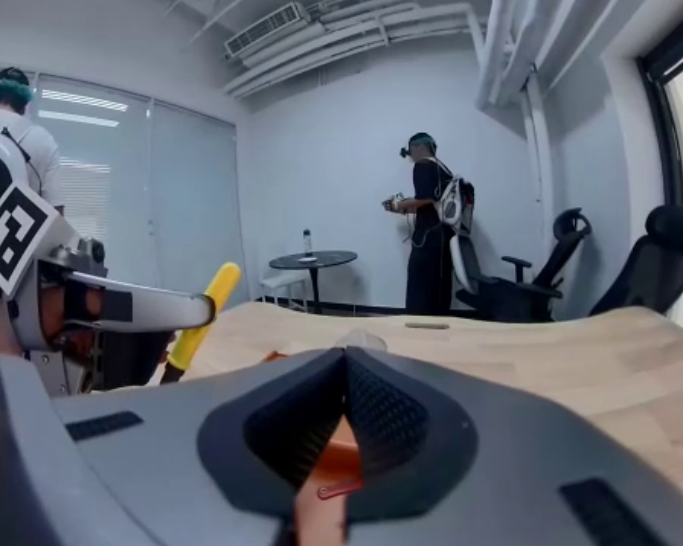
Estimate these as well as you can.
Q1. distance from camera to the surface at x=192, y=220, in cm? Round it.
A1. 207 cm from the camera.

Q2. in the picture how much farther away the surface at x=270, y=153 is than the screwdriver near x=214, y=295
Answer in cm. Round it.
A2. Roughly 222 cm.

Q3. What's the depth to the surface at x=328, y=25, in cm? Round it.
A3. Around 136 cm.

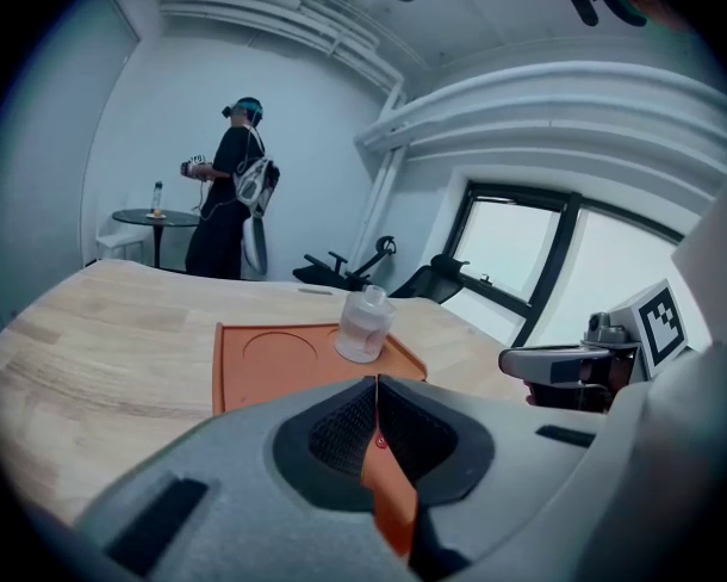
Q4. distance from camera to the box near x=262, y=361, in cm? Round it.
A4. 17 cm from the camera.

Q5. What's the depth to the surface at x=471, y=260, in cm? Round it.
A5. Around 140 cm.

